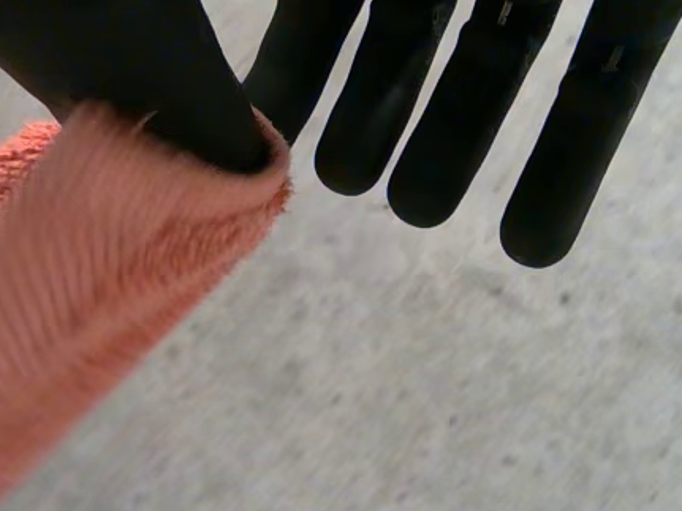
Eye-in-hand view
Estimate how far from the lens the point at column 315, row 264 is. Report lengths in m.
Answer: 0.56 metres, roughly.
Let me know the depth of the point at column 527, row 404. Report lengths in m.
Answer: That's 0.54 metres.
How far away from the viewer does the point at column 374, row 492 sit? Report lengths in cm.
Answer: The depth is 52 centimetres.
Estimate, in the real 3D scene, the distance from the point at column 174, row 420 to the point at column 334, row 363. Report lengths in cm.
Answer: ~14 centimetres
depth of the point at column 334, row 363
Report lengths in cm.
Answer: 54 centimetres, roughly.
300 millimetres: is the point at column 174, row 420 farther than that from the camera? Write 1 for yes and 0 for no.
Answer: 1
